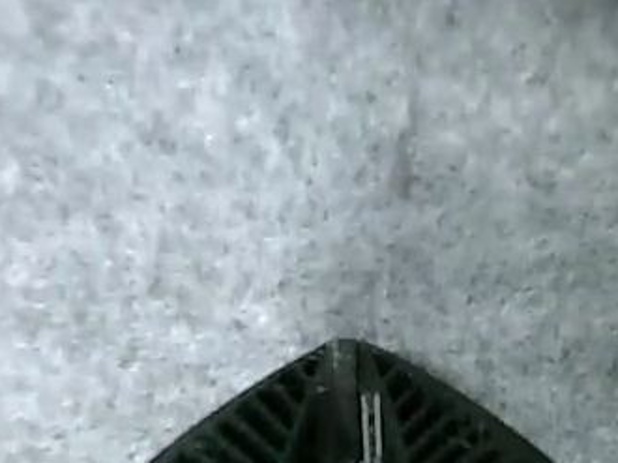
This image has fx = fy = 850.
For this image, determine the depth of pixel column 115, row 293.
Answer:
12.3 centimeters
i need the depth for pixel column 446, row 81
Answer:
11.0 centimeters
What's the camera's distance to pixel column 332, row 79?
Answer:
11.1 centimeters
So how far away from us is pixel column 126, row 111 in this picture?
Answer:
11.5 centimeters
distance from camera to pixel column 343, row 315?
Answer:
12.1 centimeters
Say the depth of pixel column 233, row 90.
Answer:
11.3 centimeters
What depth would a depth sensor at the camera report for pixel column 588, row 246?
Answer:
11.6 centimeters
